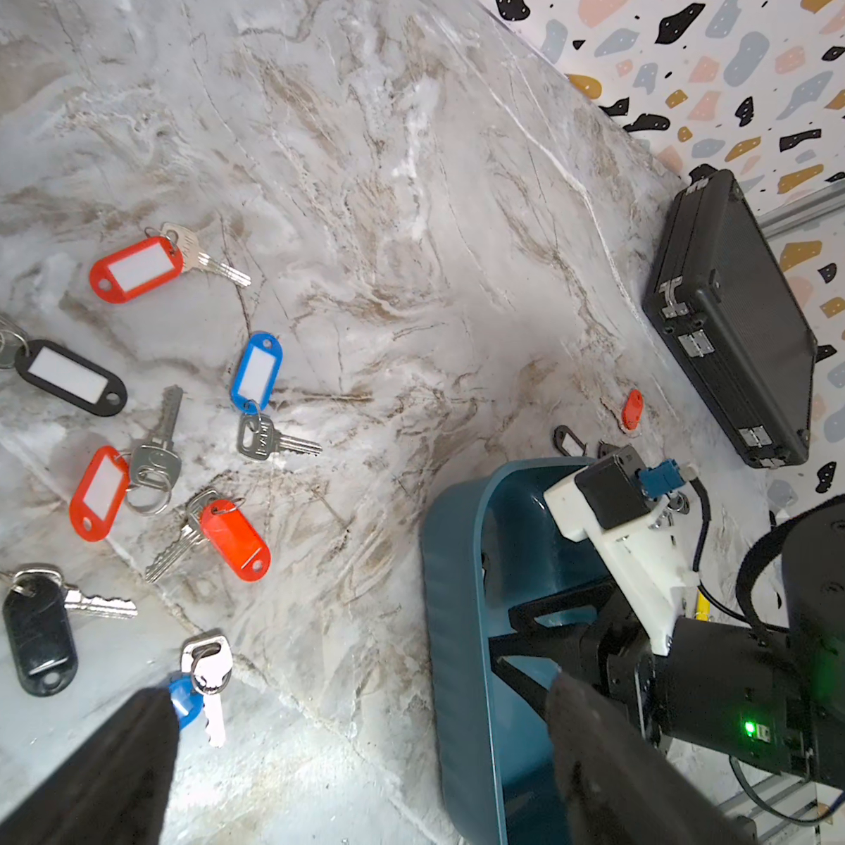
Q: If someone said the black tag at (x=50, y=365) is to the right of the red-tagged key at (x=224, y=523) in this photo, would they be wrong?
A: Yes
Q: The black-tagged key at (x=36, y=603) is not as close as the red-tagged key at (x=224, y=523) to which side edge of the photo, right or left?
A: Right
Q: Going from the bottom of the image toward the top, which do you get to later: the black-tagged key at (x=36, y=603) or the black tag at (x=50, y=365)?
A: The black tag
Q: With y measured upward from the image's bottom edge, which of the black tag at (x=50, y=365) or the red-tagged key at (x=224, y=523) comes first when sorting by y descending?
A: The black tag
